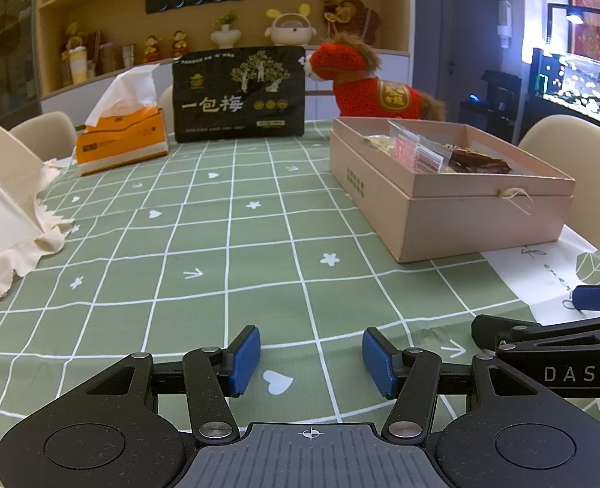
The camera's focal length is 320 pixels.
Now find how far the checked green tablecloth near column 232, row 216 is from pixel column 357, row 342. Give it in mm. Leave out the unit.
=> 171
When you look at this photo, can you tell me which of the two, pixel column 292, row 91 or the checked green tablecloth near column 232, row 216, is positioned farther away from the camera that took it?
=> pixel column 292, row 91
Need to know the nearer one: pixel column 163, row 299 or pixel column 132, row 47.
=> pixel column 163, row 299
Need to know if pixel column 556, row 341 is further from the camera than pixel column 203, row 210.
=> No.
Give me the range from the camera to pixel column 357, row 342. Give it in mm. Leave out the unit.
=> 164
Is pixel column 359, row 165 at less than 350 mm from the camera?
=> Yes.
